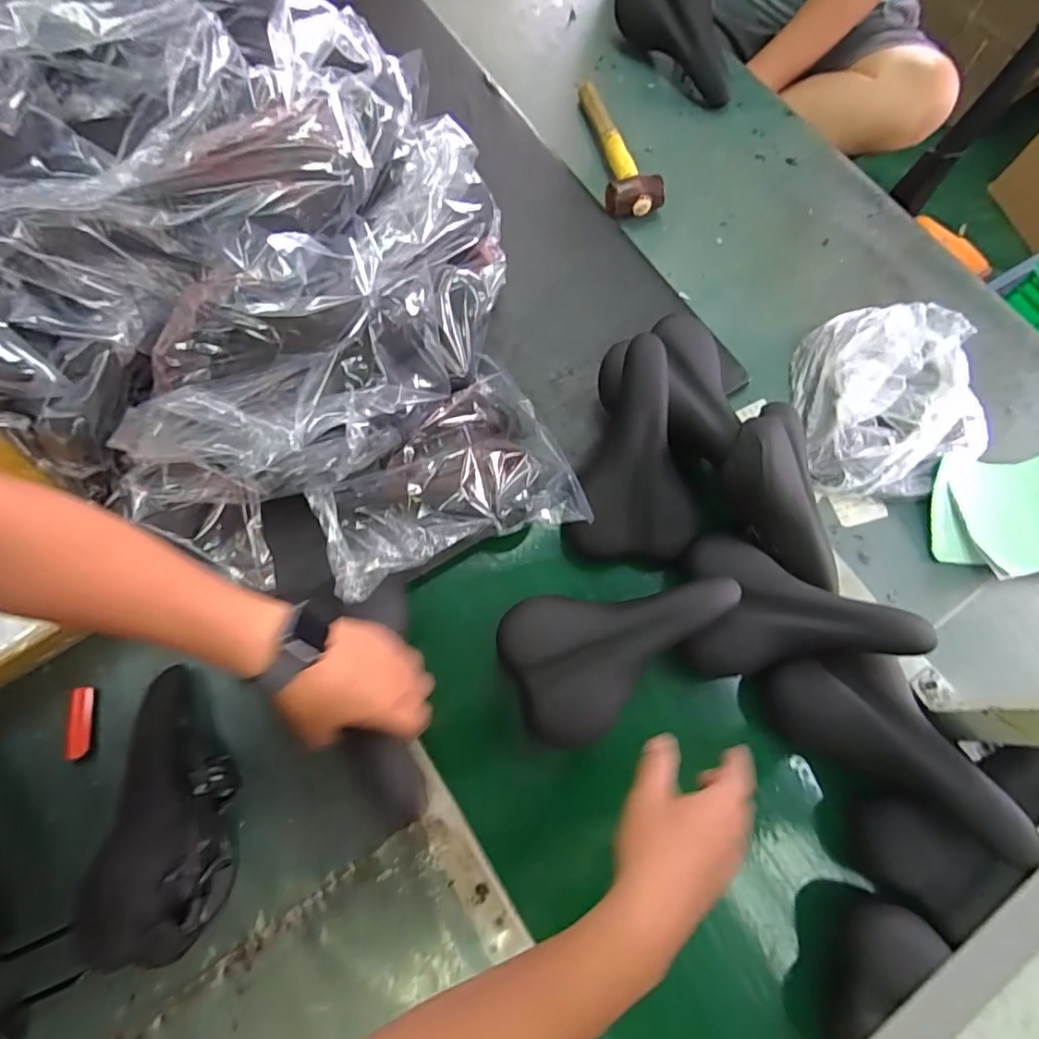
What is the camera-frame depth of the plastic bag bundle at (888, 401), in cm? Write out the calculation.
Opposite edges: (790, 402), (979, 402)
Actual span parallel to the image plane: about 25.5 cm
Span in the image = 979 - 790 = 189 px
Focal length: about 560 px
Depth = focal length * actual span / span in the image = 560 * 25.5 / 189 = 75.6 cm
